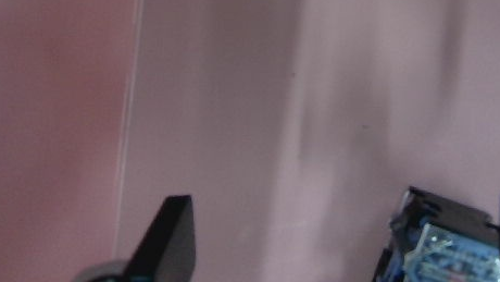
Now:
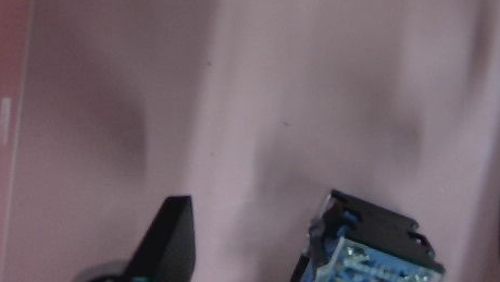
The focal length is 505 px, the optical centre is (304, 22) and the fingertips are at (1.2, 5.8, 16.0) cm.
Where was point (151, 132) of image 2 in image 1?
[242, 141]
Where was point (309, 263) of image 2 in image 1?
[394, 254]
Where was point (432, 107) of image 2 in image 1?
[499, 106]
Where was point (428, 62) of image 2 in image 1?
[493, 64]
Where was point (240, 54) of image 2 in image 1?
[321, 65]
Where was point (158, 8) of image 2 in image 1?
[246, 26]
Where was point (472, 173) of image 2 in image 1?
out of view
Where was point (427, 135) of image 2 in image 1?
[496, 133]
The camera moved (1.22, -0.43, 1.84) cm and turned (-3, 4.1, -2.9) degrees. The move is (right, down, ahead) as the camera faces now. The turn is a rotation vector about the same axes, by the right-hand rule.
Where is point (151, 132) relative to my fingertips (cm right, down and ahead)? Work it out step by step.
Match in image 1: (242, 141)
Lens distortion: small
Without the rotation = (242, 141) rotated by (3, -4.1, 2.9) degrees = (200, 110)
Shift in x = 200 - 151 = 49 px
Pixels from centre = 200 - 304 = -104 px
Depth = (focal length × move right - pixels from centre × move ahead) / shift = (505 × 1.22 - (-104) × 1.84) / 49 = (616.1 - (-191.36)) / 49 = 807.46 / 49 = 16.5 cm
Right of the camera = (x - centre x) × depth / focal length = (151 - 304) × 16.5 / 505 = -5.0 cm
Down from the camera = (y - centre y) × depth / focal length = (132 - 22) × 16.5 / 505 = 3.6 cm
Offset = (right, down, depth) - fingertips = (-5.0, 3.6, 16.5) - (1.2, 5.8, 16.0) = (-6.2, -2.2, 0.5) cm
If I closed now, would that point be between the fingertips? no
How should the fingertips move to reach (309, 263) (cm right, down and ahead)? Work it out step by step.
Match in image 1: (394, 254)
Lens distortion: small
Without the rotation = (394, 254) rotated by (3, -4.1, 2.9) degrees = (345, 224)
Shift in y = 224 - 263 = -39 px
Pixels from centre = 224 - 22 = 202 px
Depth = (focal length × move down - pixels from centre × move ahead) / shift = (505 × (-0.43) - 202 × 1.84) / (-39) = (-217.15 - 371.68) / (-39) = -588.83 / (-39) = 15.1 cm
Right of the camera = (x - centre x) × depth / focal length = (309 - 304) × 15.1 / 505 = 0.1 cm
Down from the camera = (y - centre y) × depth / focal length = (263 - 22) × 15.1 / 505 = 7.2 cm
Offset = (right, down, depth) - fingertips = (0.1, 7.2, 15.1) - (1.2, 5.8, 16.0) = (-1.1, 1.4, -0.9) cm
If I closed now, would that point be between the fingertips? maybe
